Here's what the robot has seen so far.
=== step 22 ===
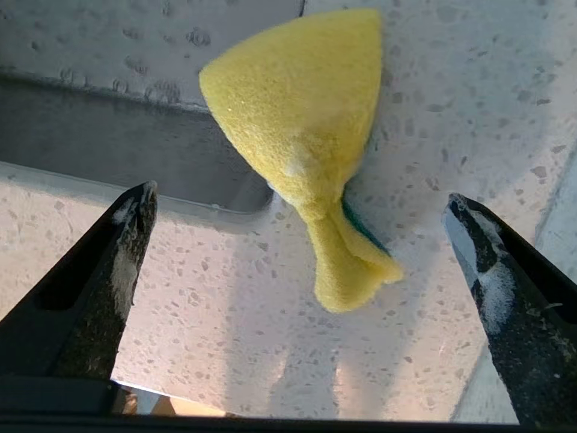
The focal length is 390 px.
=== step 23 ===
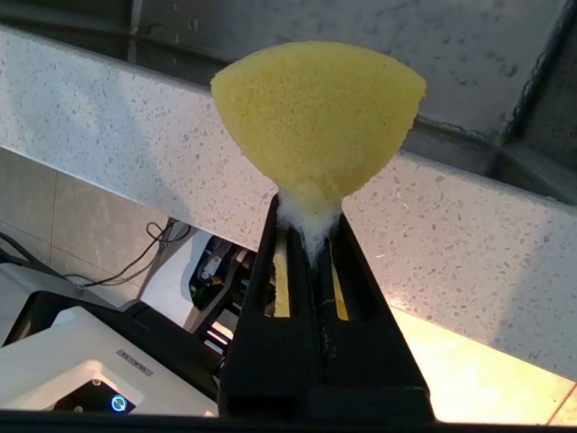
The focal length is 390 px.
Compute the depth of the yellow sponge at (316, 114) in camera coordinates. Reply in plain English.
From the lens, the yellow sponge at (316, 114) is about 9.7 centimetres away.
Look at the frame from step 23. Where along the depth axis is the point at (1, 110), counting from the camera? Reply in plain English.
The camera is separated from the point at (1, 110) by 32.1 centimetres.
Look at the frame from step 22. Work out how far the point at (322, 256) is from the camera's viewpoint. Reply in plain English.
From the lens, the point at (322, 256) is about 13.3 centimetres away.
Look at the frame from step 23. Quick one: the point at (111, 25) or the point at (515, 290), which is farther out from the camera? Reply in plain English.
Checking the point at (515, 290) against the point at (111, 25), the farther from the camera turns out to be the point at (111, 25).
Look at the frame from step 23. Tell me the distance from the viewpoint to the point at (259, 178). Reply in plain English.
The depth of the point at (259, 178) is 27.6 centimetres.
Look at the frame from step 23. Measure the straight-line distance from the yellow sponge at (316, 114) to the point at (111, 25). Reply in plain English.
The distance separating the yellow sponge at (316, 114) and the point at (111, 25) is roughly 48.9 centimetres.
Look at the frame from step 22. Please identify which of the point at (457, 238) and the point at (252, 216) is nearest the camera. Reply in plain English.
In the comparison between the point at (457, 238) and the point at (252, 216), the closer to the camera is the point at (457, 238).
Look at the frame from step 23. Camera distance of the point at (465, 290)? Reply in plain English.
The point at (465, 290) sits 26.2 centimetres from the camera.
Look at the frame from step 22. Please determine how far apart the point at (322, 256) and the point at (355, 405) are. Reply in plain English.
From the point at (322, 256) to the point at (355, 405) it is 9.7 centimetres.
